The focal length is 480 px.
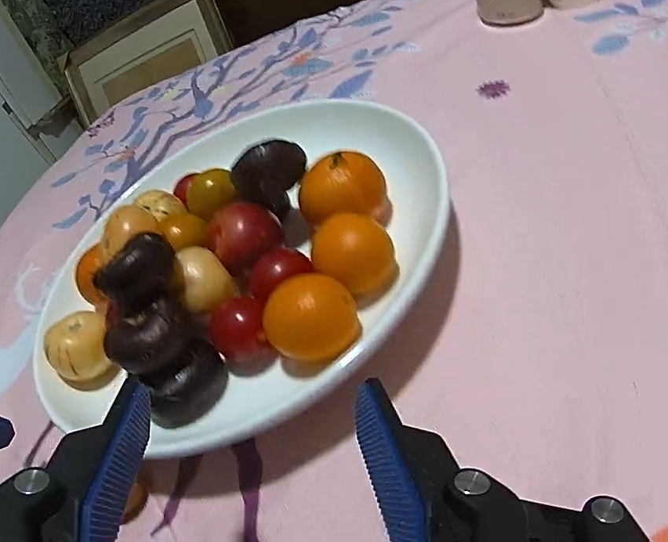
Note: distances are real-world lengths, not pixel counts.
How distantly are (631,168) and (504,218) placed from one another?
0.079 m

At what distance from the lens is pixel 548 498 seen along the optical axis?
135 millimetres

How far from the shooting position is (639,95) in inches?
9.86

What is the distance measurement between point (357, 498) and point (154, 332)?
0.347 ft

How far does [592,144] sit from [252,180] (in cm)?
19.2

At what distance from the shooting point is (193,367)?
200mm

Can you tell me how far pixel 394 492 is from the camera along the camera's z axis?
89 mm

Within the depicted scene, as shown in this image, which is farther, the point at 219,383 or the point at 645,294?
the point at 219,383

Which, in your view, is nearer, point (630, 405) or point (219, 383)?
point (630, 405)

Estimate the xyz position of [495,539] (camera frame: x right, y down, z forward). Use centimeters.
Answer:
(2.8, 4.3, 6.7)

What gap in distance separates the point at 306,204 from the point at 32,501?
194 millimetres

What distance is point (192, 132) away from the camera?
46.0cm

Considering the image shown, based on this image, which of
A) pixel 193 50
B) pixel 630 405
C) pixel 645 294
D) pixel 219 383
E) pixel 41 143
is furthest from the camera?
pixel 41 143

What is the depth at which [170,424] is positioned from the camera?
0.659 ft

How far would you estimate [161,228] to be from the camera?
0.874 ft

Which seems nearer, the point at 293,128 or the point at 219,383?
the point at 219,383

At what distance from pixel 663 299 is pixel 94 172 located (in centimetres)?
55.7

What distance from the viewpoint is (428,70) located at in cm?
37.8

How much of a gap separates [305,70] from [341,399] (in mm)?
382

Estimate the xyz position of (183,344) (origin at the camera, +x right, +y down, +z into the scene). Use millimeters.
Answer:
(-64, 31, 196)

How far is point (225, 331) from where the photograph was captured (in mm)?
207

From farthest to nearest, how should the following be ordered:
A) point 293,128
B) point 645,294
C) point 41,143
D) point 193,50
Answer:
point 41,143 > point 193,50 > point 293,128 > point 645,294

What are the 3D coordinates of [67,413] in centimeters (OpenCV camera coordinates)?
(-12.9, 7.2, 20.3)
